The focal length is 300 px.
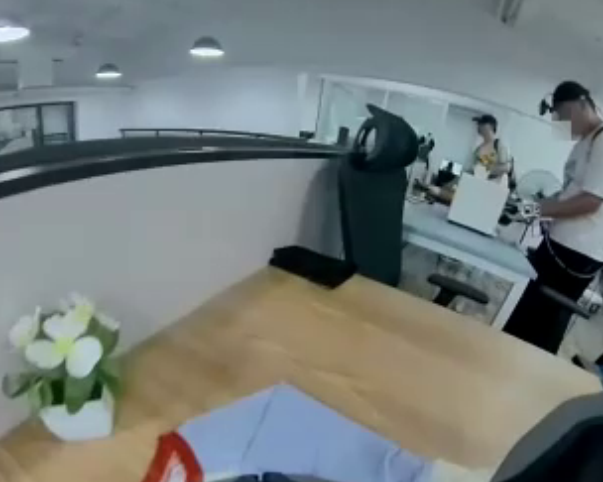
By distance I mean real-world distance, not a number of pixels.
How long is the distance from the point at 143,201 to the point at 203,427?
0.273 meters

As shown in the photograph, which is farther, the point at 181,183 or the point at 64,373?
the point at 181,183

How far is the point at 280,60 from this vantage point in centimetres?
511.5

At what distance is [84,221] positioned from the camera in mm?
269

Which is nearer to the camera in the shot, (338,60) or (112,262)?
(112,262)

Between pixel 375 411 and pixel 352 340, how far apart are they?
0.482 ft

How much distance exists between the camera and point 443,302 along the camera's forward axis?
1156mm

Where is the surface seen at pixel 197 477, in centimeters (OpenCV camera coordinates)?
(-9.2, 21.2, 20.4)

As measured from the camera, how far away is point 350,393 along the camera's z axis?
0.355 meters

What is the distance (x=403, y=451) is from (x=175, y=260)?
1.264 ft

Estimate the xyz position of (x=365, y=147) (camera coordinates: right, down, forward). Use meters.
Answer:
(0.182, -0.266, 0.881)

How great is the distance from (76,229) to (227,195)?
0.259 metres

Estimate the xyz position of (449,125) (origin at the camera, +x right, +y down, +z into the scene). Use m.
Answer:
(2.455, -1.995, 5.014)

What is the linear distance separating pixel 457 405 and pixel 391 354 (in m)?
0.127

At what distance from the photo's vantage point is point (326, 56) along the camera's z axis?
495.7 cm

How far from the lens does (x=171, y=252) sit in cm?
40.1

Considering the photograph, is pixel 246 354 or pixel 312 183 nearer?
pixel 246 354

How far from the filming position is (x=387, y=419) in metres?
0.324

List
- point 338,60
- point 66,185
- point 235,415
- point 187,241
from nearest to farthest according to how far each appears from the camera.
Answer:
point 66,185, point 235,415, point 187,241, point 338,60

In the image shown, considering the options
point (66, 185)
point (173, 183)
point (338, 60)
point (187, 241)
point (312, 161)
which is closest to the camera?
point (66, 185)

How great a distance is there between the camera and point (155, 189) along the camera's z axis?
0.351m

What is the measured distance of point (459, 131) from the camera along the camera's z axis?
496.6 centimetres

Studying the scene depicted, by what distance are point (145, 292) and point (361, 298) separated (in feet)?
1.381
